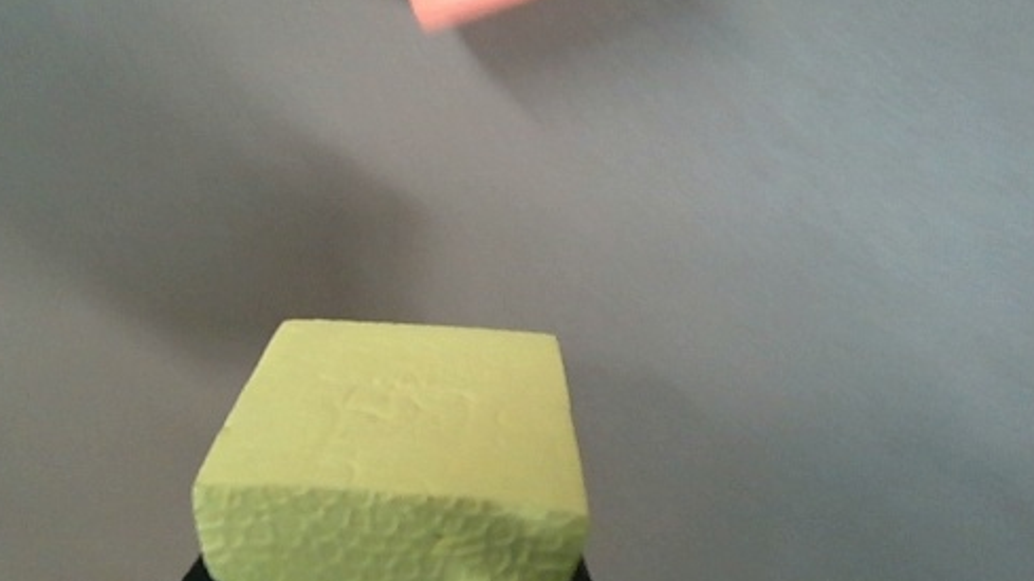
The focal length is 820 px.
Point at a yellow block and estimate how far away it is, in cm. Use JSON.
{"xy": [394, 520], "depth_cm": 12.2}
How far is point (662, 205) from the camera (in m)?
0.238
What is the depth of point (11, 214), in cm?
25.1
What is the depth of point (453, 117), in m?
0.234
